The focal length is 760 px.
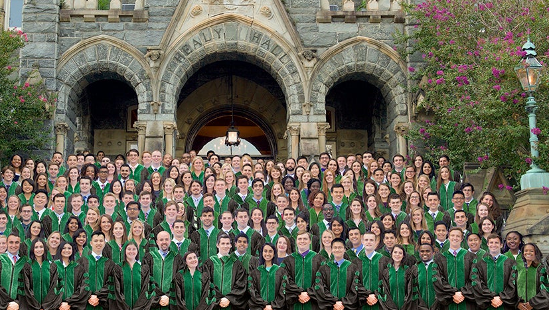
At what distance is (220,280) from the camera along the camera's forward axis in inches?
352

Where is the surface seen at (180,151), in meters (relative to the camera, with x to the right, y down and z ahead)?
(-2.34, -0.08, 18.88)

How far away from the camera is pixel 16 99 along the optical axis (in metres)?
14.5

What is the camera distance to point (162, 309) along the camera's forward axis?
8.83 metres

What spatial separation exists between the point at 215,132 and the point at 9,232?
1000 cm

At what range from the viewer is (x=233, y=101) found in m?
19.3

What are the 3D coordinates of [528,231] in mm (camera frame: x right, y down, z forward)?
(3273, 987, 9941)

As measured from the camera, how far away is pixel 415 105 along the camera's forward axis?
52.9 ft

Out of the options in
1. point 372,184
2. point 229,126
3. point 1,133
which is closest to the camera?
point 372,184

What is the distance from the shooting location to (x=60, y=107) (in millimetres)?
15854

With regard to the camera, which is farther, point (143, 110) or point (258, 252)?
point (143, 110)

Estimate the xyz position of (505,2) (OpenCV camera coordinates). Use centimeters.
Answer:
(448, -295, 1505)

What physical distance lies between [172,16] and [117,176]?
4.70 metres

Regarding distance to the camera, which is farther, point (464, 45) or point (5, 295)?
point (464, 45)

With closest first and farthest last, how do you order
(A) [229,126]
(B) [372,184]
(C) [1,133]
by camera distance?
1. (B) [372,184]
2. (C) [1,133]
3. (A) [229,126]

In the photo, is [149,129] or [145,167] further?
[149,129]

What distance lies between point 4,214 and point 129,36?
7063 mm

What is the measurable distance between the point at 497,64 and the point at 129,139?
9587mm

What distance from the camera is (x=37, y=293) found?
8744mm

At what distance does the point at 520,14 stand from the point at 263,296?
8.51 m

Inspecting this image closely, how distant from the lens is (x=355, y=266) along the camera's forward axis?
903 centimetres

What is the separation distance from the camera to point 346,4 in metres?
16.7

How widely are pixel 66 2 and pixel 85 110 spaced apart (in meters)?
2.89
